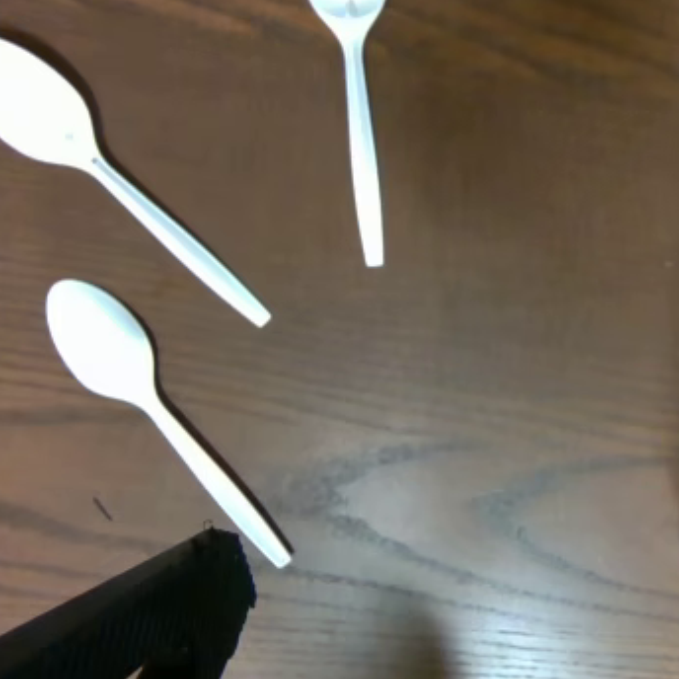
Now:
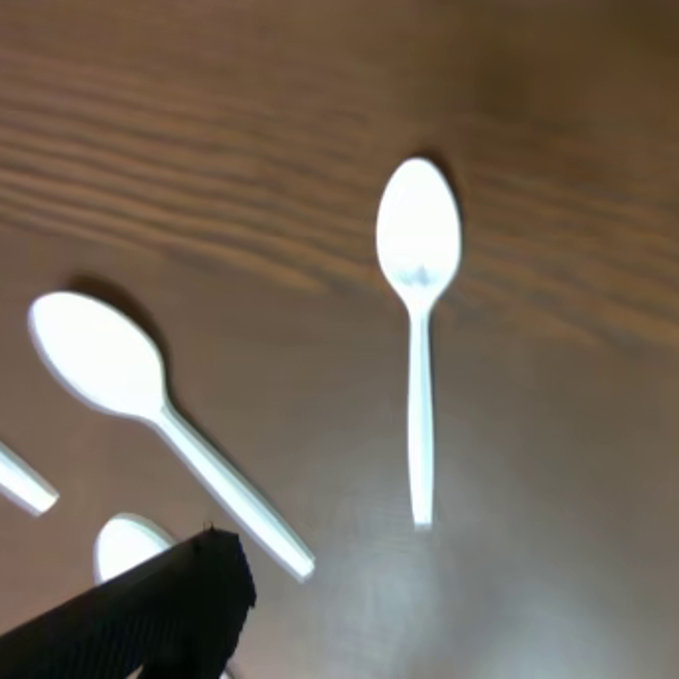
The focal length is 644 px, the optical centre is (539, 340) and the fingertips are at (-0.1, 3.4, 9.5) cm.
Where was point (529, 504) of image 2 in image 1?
[478, 238]
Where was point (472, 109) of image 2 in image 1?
out of view
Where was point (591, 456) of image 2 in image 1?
[534, 189]
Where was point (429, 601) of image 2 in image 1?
[387, 339]
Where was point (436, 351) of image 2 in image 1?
[372, 90]
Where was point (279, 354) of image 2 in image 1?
[212, 101]
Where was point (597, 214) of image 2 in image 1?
out of view
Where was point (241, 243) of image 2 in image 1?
out of view
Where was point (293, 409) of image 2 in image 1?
[231, 157]
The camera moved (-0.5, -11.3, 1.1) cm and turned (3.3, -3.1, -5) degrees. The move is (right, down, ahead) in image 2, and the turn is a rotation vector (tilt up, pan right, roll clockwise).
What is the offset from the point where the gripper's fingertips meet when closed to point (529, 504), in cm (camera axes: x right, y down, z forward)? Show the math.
Match in image 1: (478, 238)
Lens distortion: small
With the camera's turn undone = (478, 238) rotated by (-3.3, 3.1, 5) degrees = (521, 273)
Shift in y = 273 - 504 = -231 px
Pixels from centre = 273 - 340 = -67 px
Depth = (focal length × move down - pixels from centre × move ahead) / shift = (644 × (-11.3) - (-67) × 1.1) / (-231) = (-7277.2 - (-73.7)) / (-231) = -7203.5 / (-231) = 31.2 cm
Right of the camera = (x - centre x) × depth / focal length = (529 - 539) × 31.2 / 644 = -0.5 cm
Down from the camera = (y - centre y) × depth / focal length = (504 - 340) × 31.2 / 644 = 7.9 cm
Offset = (right, down, depth) - fingertips = (-0.5, 7.9, 31.2) - (-0.1, 3.4, 9.5) = (-0.4, 4.5, 21.7) cm
Would the fingertips close on that exact spot? no
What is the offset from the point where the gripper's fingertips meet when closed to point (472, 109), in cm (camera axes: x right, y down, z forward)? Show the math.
Match in image 1: out of view, so can't triangulate
Depth by eye ≈ 30.1 cm
Right of the camera = (x - centre x) × depth / focal length = (472 - 539) × 30.1 / 644 = -3.1 cm
Down from the camera = (y - centre y) × depth / focal length = (109 - 340) × 30.1 / 644 = -10.8 cm
Offset = (right, down, depth) - fingertips = (-3.1, -10.8, 30.1) - (-0.1, 3.4, 9.5) = (-3.0, -14.2, 20.6) cm
Would the fingertips close on that exact spot? no
